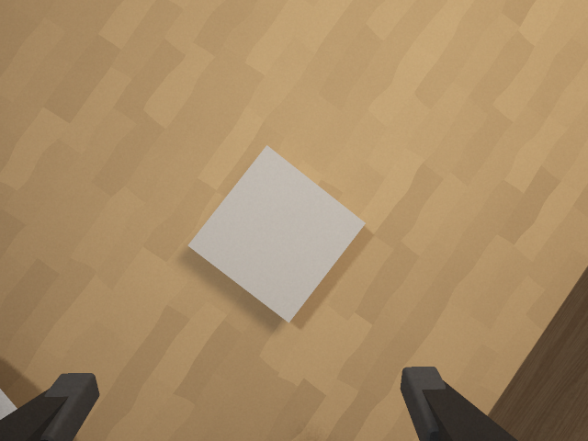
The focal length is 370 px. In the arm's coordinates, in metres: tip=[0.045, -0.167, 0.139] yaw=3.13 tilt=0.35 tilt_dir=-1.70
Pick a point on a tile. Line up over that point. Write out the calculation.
Tile: at (277, 233)
Where the gripper would land: (261, 298)
Error right in the picture ≈ 0.009 m
Error up in the picture ≈ 0.034 m
Picture right, in the arm's axes = (cos(yaw), sin(yaw)) = (cos(3.13), sin(3.13)) = (-1.000, 0.012)
Picture up, in the arm's axes = (-sin(yaw), cos(yaw)) = (-0.012, -1.000)
Move = error right × picture right + error up × picture up = 0.009 × (-1.000, 0.012) + 0.034 × (-0.012, -1.000) = (-0.009, -0.034) m
Goal = tip + move = (0.045, -0.167) + (-0.009, -0.034) = (0.036, -0.201) m
Length of the move = √((-0.009)² + (-0.034)²) = 0.035 m
Lined up to begin with (within 0.02 m)? 0.035 ≥ 0.02, so no
